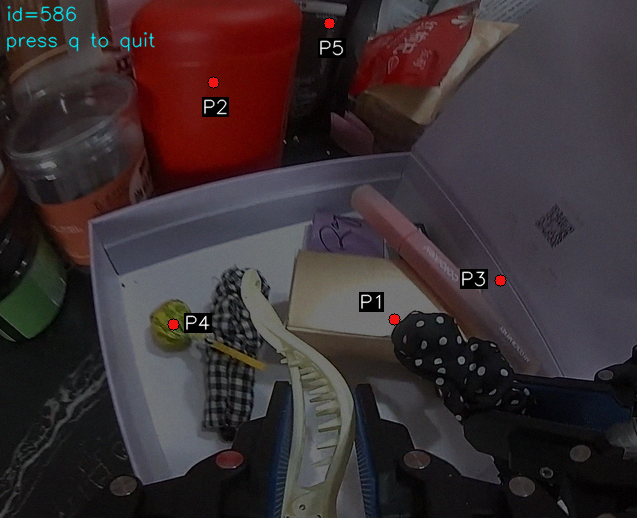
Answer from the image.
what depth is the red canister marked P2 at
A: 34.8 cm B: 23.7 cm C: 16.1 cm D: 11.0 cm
C
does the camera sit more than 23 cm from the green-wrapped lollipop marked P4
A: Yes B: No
B
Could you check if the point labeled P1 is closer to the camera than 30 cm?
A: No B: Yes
B
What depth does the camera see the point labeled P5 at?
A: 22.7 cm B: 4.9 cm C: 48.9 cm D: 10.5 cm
A
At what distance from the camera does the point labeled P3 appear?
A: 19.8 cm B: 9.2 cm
A
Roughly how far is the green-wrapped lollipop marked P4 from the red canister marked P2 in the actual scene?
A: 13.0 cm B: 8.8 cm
A
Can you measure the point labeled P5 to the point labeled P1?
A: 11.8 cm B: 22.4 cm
B
